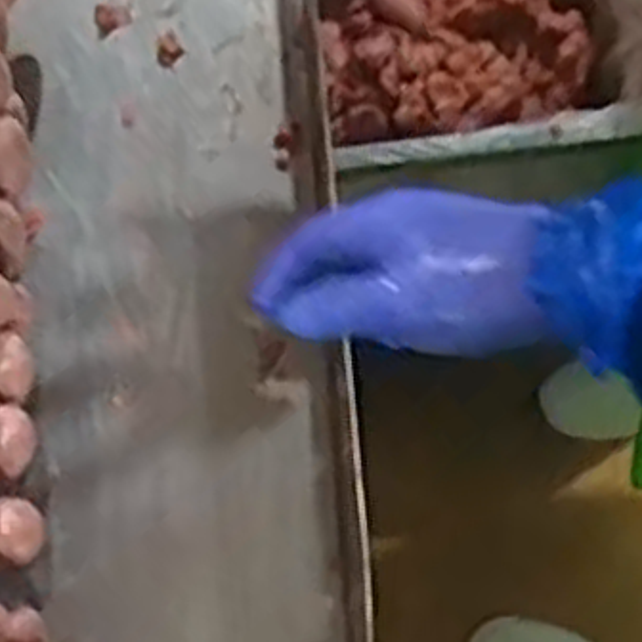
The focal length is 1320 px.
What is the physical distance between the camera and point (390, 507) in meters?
1.31

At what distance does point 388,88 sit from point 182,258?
14.48 inches

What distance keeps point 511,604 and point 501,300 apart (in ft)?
2.83

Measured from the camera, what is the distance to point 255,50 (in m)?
0.83

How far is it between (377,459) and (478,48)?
1.413 feet

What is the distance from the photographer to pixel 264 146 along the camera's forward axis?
2.639ft

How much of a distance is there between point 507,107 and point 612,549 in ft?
1.65

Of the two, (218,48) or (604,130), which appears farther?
(604,130)

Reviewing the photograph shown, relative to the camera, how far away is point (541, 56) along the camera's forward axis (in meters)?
1.12

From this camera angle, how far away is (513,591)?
1.32 meters

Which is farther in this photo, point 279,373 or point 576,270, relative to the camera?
point 279,373

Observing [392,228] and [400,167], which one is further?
[400,167]

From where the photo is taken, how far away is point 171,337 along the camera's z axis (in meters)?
0.77

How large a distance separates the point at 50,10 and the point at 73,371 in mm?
238

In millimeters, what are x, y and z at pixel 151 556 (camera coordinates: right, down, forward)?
(-92, 130, 734)

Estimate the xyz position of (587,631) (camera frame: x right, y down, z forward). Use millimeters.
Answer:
(272, 318, 1323)

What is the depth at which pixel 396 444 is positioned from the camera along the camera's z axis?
1.32 meters

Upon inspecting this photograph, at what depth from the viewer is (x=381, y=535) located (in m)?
1.30

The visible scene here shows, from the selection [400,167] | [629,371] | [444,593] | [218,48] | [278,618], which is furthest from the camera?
[444,593]

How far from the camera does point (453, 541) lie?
1318 mm

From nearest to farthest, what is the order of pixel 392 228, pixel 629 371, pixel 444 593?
pixel 629 371
pixel 392 228
pixel 444 593

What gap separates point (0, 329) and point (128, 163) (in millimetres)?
182

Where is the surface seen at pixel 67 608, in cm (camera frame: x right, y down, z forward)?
(-13.6, 15.6, 72.7)
